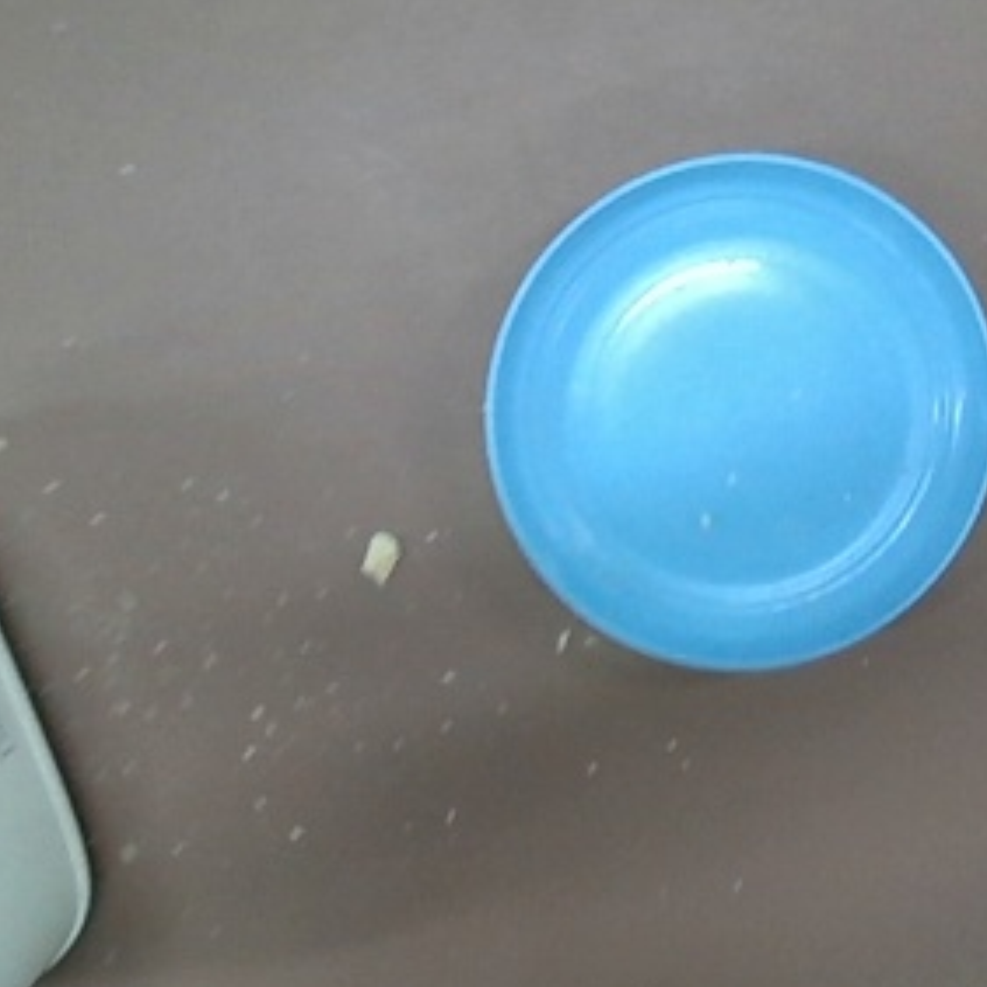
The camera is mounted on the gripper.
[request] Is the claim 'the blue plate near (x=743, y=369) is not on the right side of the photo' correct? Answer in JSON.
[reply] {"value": "no"}
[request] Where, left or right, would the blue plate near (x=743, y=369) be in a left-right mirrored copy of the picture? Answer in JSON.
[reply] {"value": "left"}
